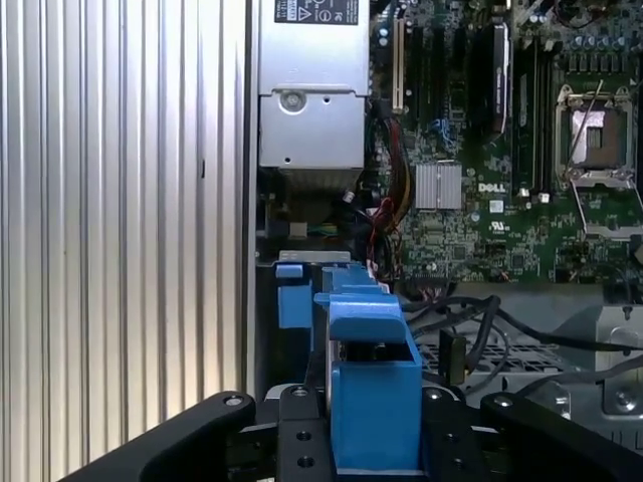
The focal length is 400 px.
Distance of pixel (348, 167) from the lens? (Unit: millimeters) About 239 millimeters from the camera.
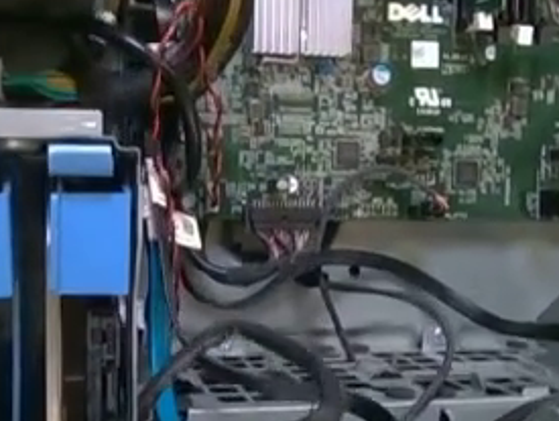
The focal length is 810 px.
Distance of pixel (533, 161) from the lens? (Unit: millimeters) About 398 millimeters from the camera.
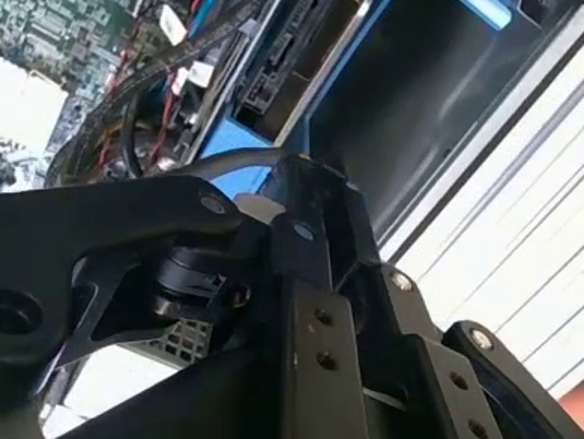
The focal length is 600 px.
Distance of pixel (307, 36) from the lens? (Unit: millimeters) About 177 millimeters from the camera.
